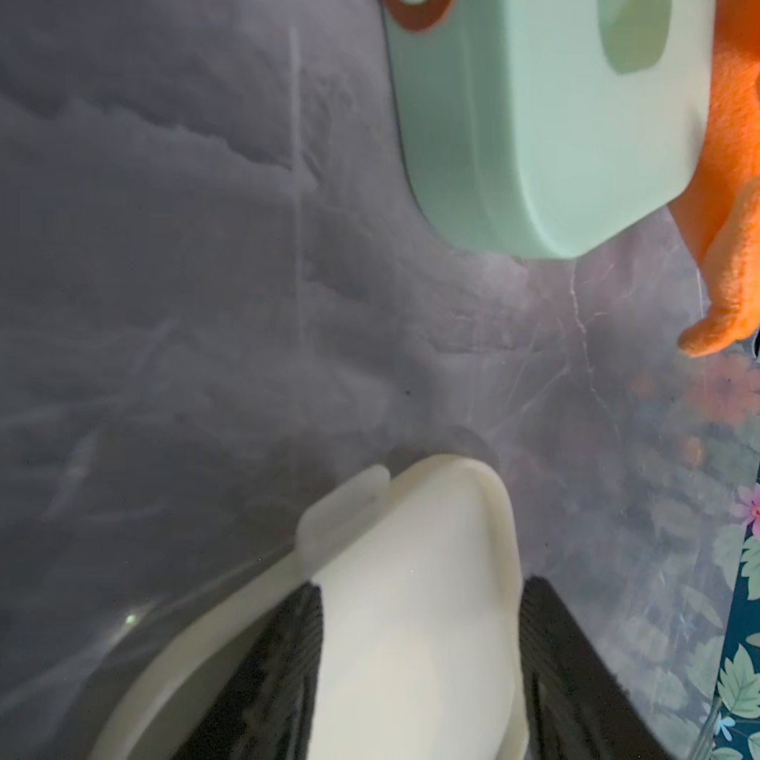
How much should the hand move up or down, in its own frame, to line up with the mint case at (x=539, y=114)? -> up 8.0 cm
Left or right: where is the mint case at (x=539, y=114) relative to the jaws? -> right
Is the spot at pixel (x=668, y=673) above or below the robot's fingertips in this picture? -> below
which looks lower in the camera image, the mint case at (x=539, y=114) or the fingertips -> the fingertips
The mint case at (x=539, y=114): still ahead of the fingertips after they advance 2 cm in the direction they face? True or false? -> true
